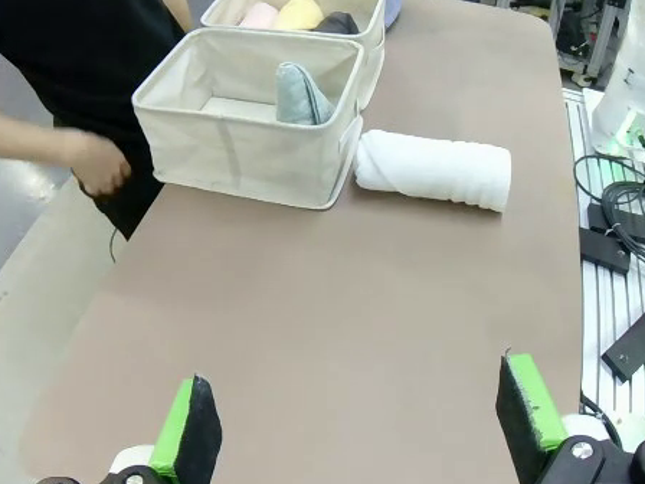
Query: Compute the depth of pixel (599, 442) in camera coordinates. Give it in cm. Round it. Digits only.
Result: 9
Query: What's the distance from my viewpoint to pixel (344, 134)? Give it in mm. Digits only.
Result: 692
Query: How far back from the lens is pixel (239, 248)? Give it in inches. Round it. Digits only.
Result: 26
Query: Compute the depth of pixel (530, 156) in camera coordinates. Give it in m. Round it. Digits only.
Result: 0.78
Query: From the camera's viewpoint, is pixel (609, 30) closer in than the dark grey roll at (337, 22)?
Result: Nope
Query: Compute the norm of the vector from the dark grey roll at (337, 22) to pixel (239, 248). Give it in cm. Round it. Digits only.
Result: 48
